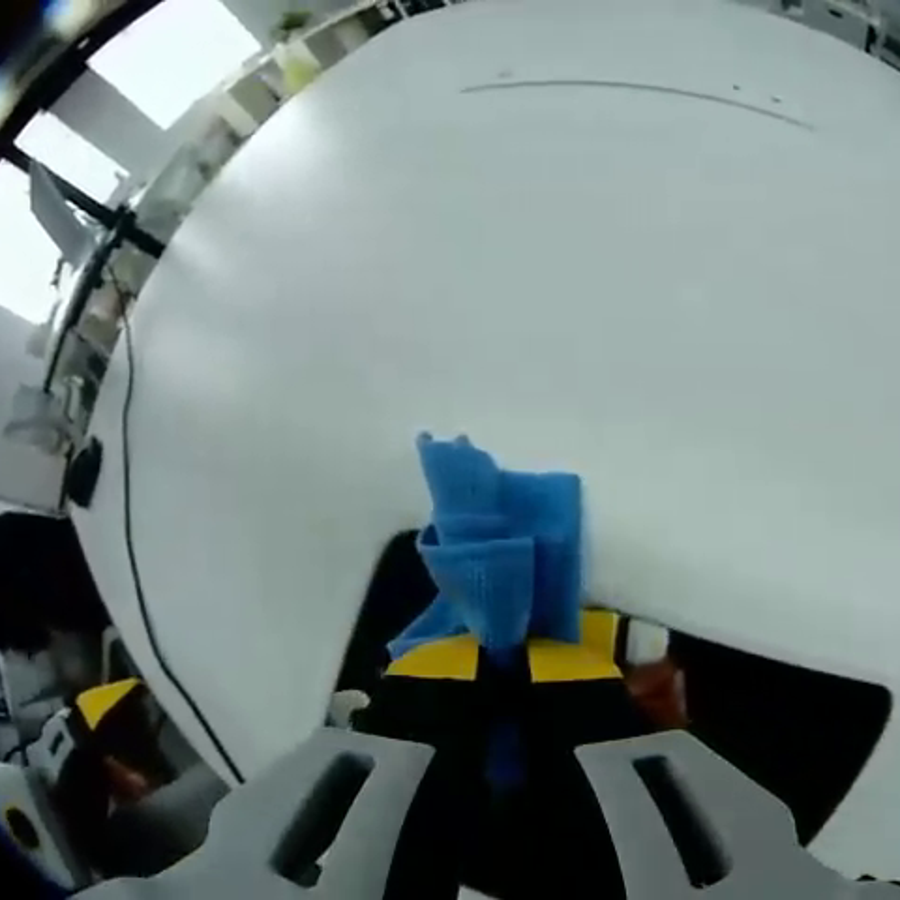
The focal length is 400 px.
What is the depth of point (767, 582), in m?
0.111
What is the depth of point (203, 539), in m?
0.201
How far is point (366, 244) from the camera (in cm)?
20.9
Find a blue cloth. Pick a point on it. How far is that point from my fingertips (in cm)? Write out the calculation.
Where the fingertips would meet: at (517, 621), depth ≈ 12.8 cm
Blue cloth: at (497, 544), depth ≈ 9.6 cm
Forward = object depth − fingertip depth = 9.6 − 12.8 = -3.2 cm
Right of the fingertips ≈ -0.8 cm
Down from the fingertips ≈ -3.4 cm
Total distance = √(forward² + right² + down²) = √((-3.2)² + (-0.8)² + (-3.4)²) = 4.7 cm
